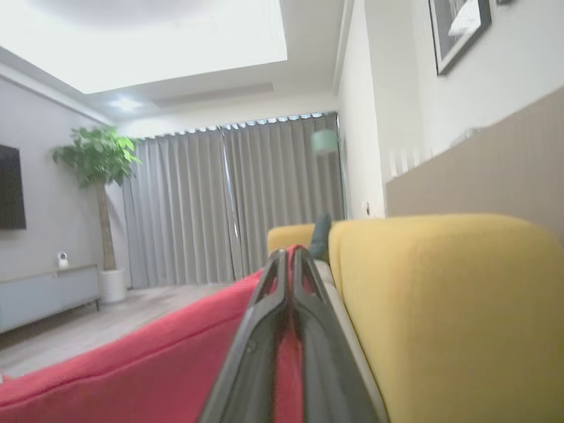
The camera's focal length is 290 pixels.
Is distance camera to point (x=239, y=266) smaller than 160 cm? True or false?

False.

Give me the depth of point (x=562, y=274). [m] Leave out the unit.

0.433

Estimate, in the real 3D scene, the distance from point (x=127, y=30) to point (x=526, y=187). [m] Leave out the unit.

2.875

